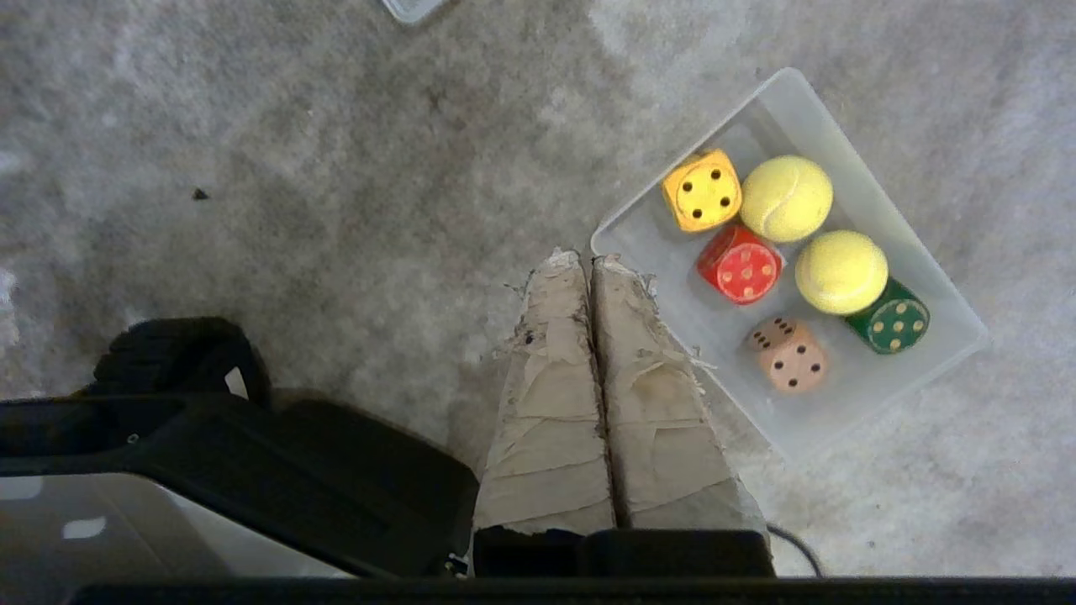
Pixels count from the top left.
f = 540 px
Input: With col = 1 - int(2 * x / width), which index would the tennis ball get, column 1 or column 0?
1. column 1 2. column 0
Output: 2. column 0
Input: Would the tennis ball be right of centre in a horizontally flipped copy of this image?
1. yes 2. no
Output: 2. no
